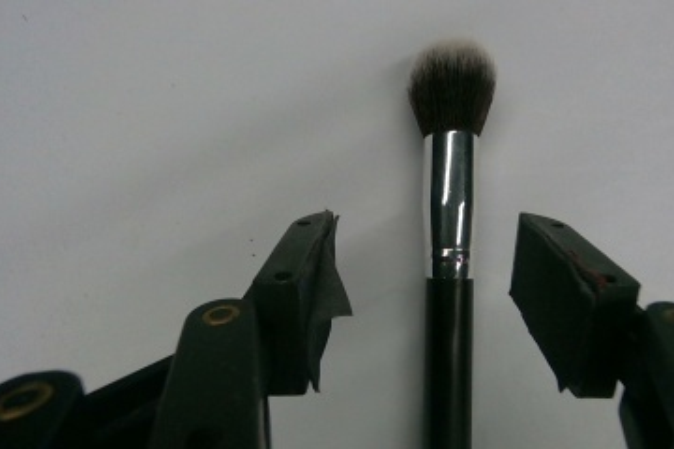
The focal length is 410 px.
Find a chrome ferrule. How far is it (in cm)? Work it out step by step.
Location: (450, 146)
Endpoints: (445, 278), (451, 132)
Apparent size = √((451 − 445)² + (278 − 132)²) = 146 px
Physical size ≈ 5.0 cm
Distance = focal length × physical size / apparent size = 410 × 5.0 / 146 = 14.0 cm
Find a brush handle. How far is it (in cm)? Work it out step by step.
Location: (450, 292)
Endpoints: (427, 363), (470, 364)
Apparent size = √((470 − 427)² + (364 − 363)²) = 43 px
Physical size ≈ 1.5 cm
Distance = focal length × physical size / apparent size = 410 × 1.5 / 43 = 14.3 cm
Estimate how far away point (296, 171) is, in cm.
16.3
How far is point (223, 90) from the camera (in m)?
0.168
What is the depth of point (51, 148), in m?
0.169
